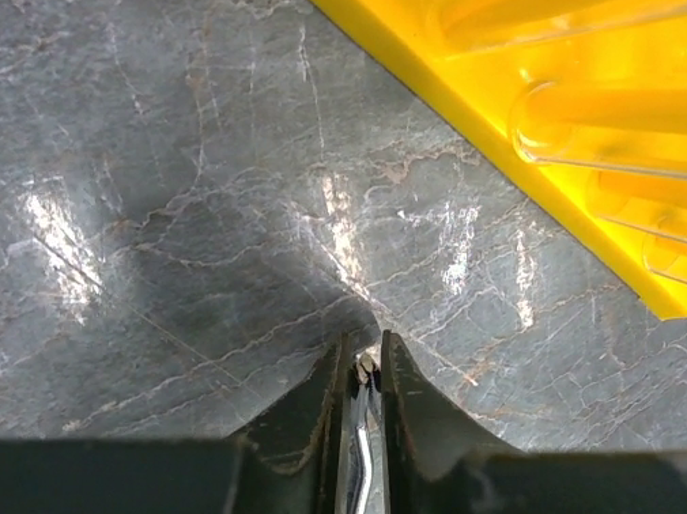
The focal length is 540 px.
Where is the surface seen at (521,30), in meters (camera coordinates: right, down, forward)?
(0.035, -0.044, 0.104)

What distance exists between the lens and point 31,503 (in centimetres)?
3.2

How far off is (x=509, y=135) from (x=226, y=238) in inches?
3.01

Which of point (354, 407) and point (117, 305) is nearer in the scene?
point (117, 305)

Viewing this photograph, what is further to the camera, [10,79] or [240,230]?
[240,230]

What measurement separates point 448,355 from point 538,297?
0.117 feet

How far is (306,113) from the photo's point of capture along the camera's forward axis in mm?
134

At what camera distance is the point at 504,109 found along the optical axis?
0.440 feet

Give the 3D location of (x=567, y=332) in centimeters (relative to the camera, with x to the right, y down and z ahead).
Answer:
(7.7, 2.6, 17.7)

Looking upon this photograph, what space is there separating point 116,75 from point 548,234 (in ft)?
0.416

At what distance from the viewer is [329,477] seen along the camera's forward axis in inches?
3.24

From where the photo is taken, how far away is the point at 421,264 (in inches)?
6.04

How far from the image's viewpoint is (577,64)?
136 millimetres

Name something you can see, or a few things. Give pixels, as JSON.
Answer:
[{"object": "clear tubes", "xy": [637, 102]}]

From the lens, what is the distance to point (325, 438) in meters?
0.082

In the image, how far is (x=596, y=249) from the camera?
0.167 metres

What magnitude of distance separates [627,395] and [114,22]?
0.661ft

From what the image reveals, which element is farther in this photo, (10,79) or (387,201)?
(387,201)
